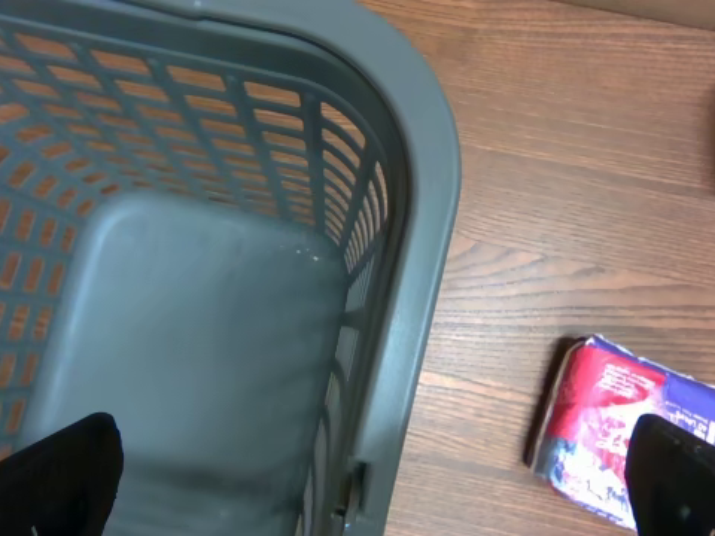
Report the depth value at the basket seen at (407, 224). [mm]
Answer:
150
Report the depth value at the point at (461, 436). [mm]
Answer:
417
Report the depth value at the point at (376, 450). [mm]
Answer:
142
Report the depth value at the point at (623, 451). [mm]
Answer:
86
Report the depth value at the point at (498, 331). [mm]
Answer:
429
